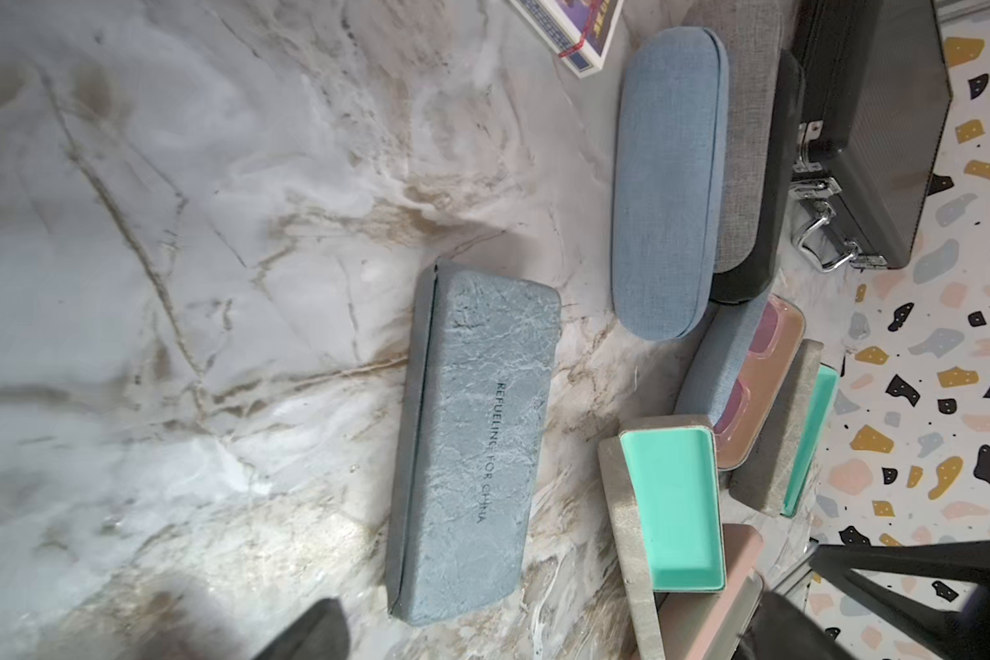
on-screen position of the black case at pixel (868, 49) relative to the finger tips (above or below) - above
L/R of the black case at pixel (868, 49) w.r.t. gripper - right
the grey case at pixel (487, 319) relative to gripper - left by 28 mm, up by 18 mm, forward by 122 mm
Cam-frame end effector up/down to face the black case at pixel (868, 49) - up
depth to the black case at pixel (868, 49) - 339 mm
